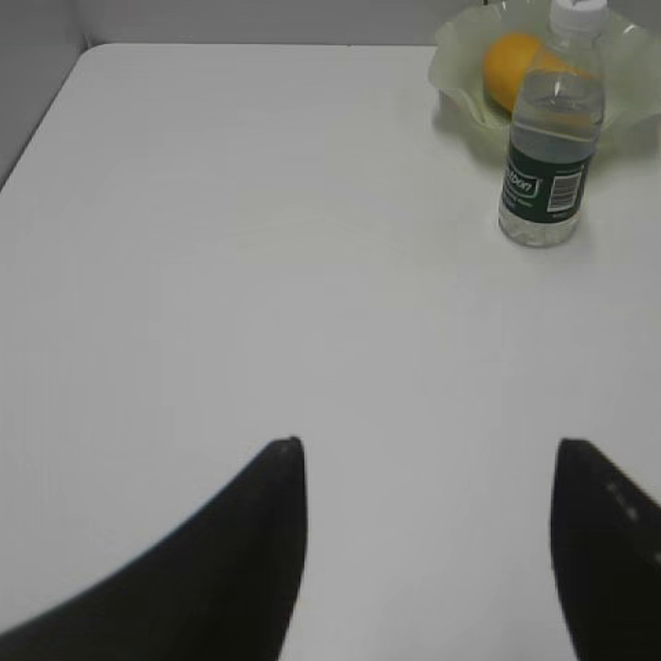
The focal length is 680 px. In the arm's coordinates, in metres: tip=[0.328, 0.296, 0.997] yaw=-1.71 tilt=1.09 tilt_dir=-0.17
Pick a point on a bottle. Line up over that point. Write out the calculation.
Bottle: pixel (552, 139)
Where the gripper would land: below the image
Error right in the image ≈ 0.092 m
Error up in the image ≈ 0.312 m
Image right, in the arm's axes = (cos(yaw), sin(yaw)) = (cos(-1.71), sin(-1.71)) = (-0.139, -0.990)
Image up, in the arm's axes = (-sin(yaw), cos(yaw)) = (0.990, -0.139)
Move = error right × image right + error up × image up = 0.092 × (-0.139, -0.990) + 0.312 × (0.990, -0.139) = (0.296, -0.134) m
New position = tip + move = (0.328, 0.296) + (0.296, -0.134) = (0.624, 0.162) m
Distance to move = √(0.296² + (-0.134)²) = 0.325 m
Already lined up (within 0.02 m)? 0.325 ≥ 0.02, so no
